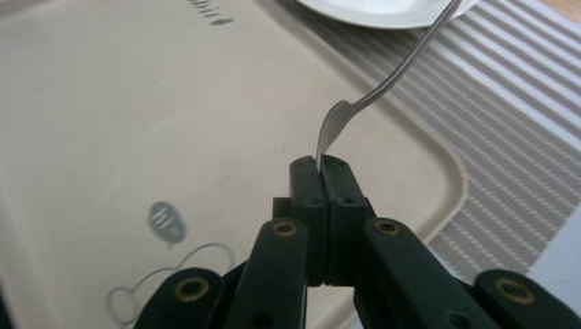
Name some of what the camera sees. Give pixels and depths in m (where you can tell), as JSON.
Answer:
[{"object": "tray", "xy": [137, 103], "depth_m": 0.232}, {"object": "white plate", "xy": [382, 11]}, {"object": "utensil", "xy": [382, 85]}]

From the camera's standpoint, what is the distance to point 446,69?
26.6 cm

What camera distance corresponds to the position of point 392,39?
0.280 metres

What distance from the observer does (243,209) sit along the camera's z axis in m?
0.197

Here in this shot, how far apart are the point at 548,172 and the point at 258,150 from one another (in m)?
0.220

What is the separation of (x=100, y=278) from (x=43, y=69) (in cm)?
18.6

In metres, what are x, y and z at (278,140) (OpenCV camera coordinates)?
(-0.008, -0.018, 0.222)

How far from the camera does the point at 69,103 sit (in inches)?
9.03

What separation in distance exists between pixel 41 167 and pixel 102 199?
0.052 meters

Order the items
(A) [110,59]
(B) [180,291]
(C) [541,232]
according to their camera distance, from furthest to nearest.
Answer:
(A) [110,59], (C) [541,232], (B) [180,291]

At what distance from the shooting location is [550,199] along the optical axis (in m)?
0.213

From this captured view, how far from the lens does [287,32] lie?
273 millimetres

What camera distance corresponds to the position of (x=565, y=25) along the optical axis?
30.3cm

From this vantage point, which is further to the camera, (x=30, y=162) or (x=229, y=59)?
(x=229, y=59)

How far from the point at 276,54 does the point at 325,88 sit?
56 mm

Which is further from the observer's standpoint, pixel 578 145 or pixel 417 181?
pixel 578 145

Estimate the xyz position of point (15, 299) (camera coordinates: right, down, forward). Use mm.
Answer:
(-149, 73, 161)

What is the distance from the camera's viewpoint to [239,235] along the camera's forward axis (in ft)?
0.622
